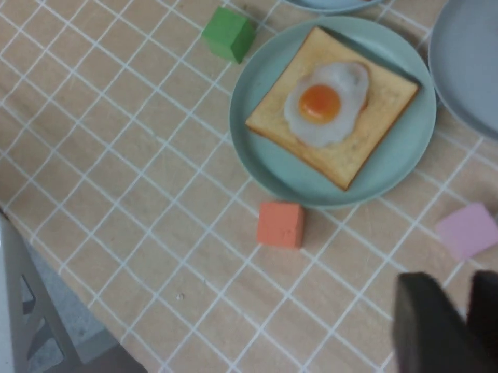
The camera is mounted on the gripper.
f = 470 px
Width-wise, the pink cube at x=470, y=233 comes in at 0.04 m.
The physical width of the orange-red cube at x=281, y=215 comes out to 0.04 m.
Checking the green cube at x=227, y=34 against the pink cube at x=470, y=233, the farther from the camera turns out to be the green cube.
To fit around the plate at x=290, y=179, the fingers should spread 0.19 m.
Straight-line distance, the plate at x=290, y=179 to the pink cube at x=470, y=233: 0.16 m.
